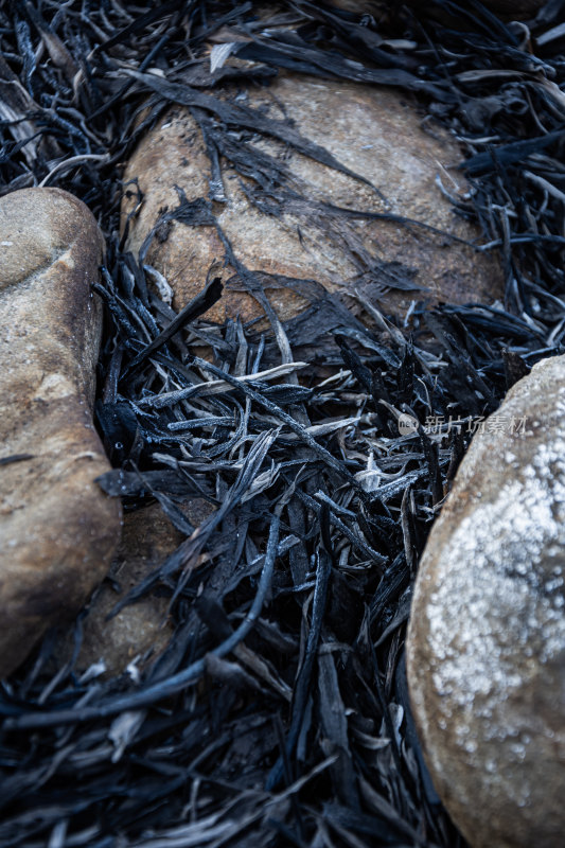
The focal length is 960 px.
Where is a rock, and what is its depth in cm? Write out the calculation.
Location: (313, 229)
Edge pixels: (128, 191), (475, 229)
Apparent span = √((475 − 128)² + (229 − 191)²) = 349 px
Real span ≈ 22.0 cm
Depth = focal length × real span ÷ apparent span = 960 × 22.0 ÷ 349 = 60.5 cm
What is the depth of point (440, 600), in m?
0.434
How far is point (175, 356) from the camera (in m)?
0.571
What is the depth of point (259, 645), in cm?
47.2
